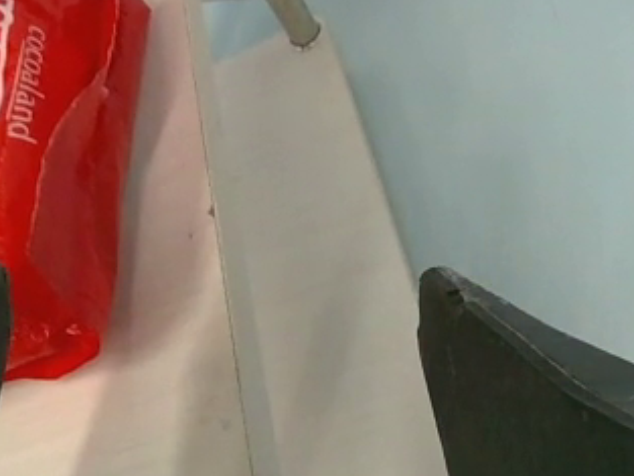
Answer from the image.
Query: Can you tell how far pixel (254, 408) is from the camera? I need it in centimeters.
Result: Roughly 18.6 centimeters from the viewpoint.
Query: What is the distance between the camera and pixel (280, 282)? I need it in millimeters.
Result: 542 millimeters.
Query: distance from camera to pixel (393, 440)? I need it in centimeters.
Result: Its depth is about 46.2 centimeters.
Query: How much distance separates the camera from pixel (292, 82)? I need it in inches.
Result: It's roughly 24.7 inches from the lens.
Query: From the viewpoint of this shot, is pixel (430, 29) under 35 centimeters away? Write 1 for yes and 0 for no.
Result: 0
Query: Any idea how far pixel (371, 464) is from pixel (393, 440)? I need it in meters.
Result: Roughly 0.019 meters.
